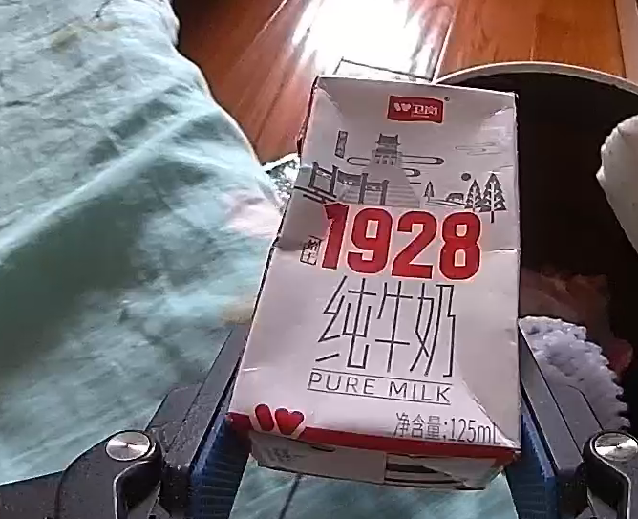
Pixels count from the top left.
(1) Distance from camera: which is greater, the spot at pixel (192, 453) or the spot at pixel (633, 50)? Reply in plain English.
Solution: the spot at pixel (633, 50)
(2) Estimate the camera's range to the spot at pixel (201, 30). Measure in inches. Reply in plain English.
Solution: Its depth is about 40.7in.
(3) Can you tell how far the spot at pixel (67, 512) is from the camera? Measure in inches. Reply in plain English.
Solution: About 2.7in from the camera.
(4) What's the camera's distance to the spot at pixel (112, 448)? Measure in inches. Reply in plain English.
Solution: Estimated at 3.2in.
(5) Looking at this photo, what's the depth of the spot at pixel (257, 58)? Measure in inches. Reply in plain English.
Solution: The depth is 39.0in.
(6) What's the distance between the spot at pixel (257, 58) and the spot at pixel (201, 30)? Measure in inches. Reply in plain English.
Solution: 5.7in or so.
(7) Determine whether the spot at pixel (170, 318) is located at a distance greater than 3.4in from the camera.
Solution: yes
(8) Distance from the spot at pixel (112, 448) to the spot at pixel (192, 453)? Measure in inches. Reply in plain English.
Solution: Roughly 0.5in.
